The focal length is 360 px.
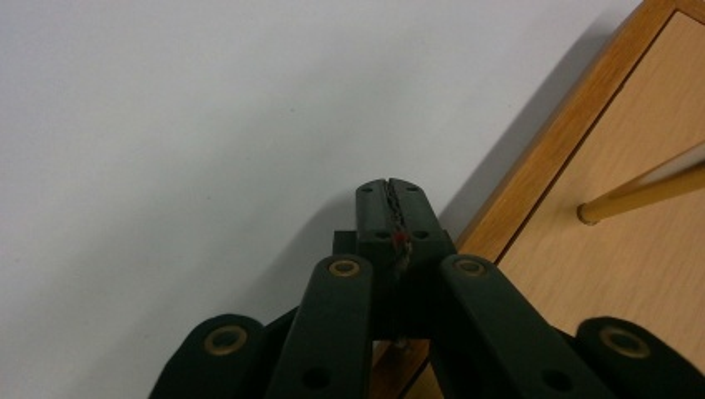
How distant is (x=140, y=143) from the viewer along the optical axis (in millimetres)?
124

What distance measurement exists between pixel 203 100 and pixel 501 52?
0.111 m

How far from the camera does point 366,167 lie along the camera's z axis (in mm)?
121

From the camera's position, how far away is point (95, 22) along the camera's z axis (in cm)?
14.0

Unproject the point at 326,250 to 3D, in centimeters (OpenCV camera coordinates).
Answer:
(-0.8, 1.6, 11.3)

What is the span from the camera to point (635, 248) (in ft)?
0.365

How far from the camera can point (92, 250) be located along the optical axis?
0.114 metres

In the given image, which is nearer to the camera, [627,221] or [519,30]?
[627,221]

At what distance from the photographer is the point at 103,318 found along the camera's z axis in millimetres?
108

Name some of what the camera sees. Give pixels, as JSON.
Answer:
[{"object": "peg", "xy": [645, 190]}]

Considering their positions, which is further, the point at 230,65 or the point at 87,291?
the point at 230,65

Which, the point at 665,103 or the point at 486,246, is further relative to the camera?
the point at 665,103

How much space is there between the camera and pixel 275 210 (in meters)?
0.117

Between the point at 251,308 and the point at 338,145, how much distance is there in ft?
0.194

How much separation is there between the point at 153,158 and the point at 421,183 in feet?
0.299

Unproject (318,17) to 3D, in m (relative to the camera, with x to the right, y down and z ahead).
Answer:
(-0.013, -0.070, 0.139)

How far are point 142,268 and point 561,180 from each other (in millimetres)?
136

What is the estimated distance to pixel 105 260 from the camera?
11.3cm
